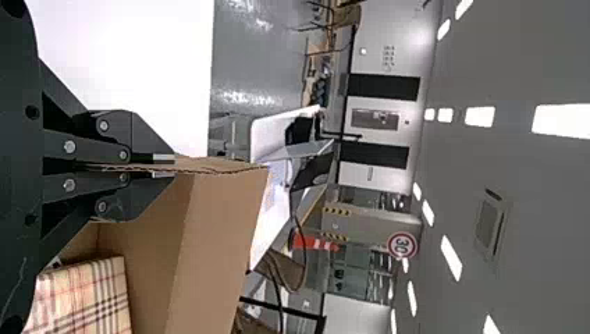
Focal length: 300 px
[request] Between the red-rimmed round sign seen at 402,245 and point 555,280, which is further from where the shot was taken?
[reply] red-rimmed round sign seen at 402,245
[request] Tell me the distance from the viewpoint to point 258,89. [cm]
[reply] 303.5
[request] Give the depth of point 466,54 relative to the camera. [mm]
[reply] 5779
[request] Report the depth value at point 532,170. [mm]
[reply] 3013
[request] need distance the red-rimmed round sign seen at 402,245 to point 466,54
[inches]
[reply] 152.6
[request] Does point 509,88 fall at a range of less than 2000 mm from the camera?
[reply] No
